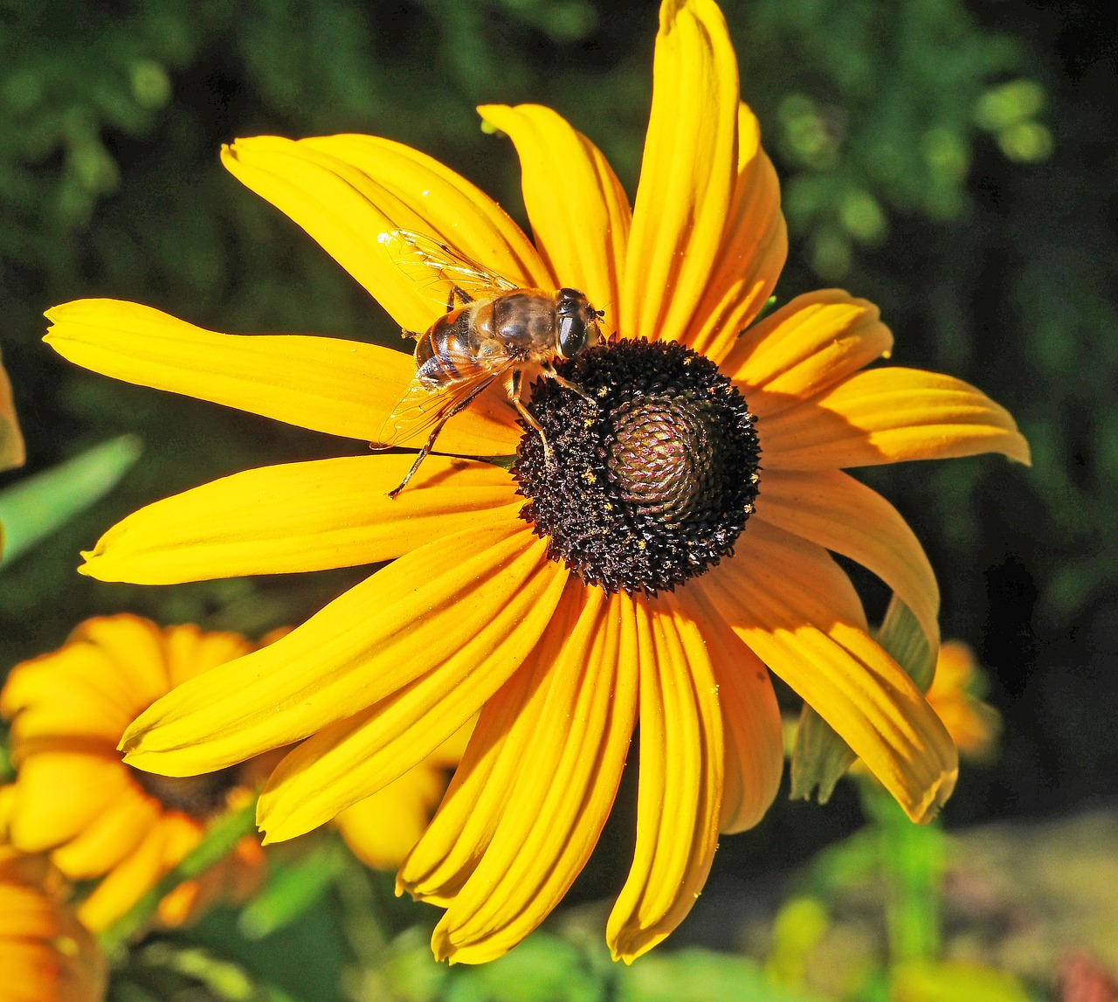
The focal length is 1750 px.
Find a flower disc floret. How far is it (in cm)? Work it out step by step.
Pixel: (638, 466)
Opposite edges: (630, 590), (647, 342)
Span in the image = √((647 - 630)² + (590 - 342)²) = 249 px
Real span ≈ 1.7 cm
Distance from the camera = focal length · real span / span in the image = 1750 · 1.7 / 249 = 11.9 cm
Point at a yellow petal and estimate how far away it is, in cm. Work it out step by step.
Pixel: (260, 374)
Opposite edges: (49, 320), (519, 434)
Span in the image = √((519 - 49)² + (434 - 320)²) = 484 px
Real span ≈ 3.3 cm
Distance from the camera = focal length · real span / span in the image = 1750 · 3.3 / 484 = 11.9 cm
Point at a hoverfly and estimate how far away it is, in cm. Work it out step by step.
Pixel: (478, 339)
Opposite edges: (372, 444), (576, 290)
Span in the image = √((576 - 372)² + (444 - 290)²) = 256 px
Real span ≈ 1.8 cm
Distance from the camera = focal length · real span / span in the image = 1750 · 1.8 / 256 = 12.3 cm
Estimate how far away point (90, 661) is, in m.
0.155
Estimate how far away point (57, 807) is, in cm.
14.7
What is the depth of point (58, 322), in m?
0.118
